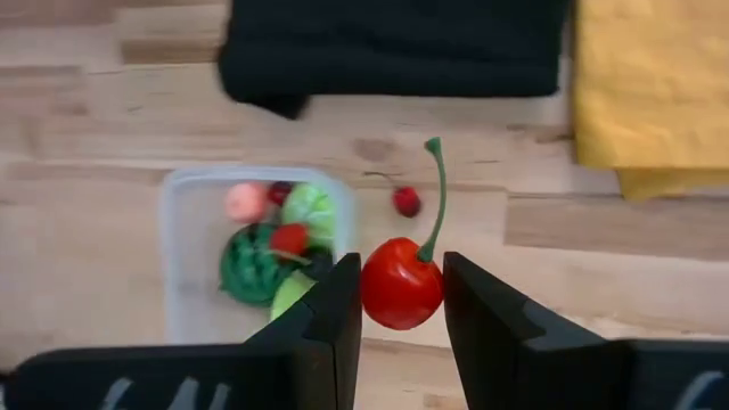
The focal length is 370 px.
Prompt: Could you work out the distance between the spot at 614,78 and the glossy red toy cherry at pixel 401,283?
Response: 22.3 cm

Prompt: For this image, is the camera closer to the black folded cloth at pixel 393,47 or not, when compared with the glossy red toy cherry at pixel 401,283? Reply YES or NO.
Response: NO

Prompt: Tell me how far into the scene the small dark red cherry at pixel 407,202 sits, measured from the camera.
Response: 26.8 cm

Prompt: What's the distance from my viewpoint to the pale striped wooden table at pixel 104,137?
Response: 32.8 cm

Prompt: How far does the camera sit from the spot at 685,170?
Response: 23.2 cm

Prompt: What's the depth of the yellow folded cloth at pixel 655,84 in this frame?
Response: 23.0 cm

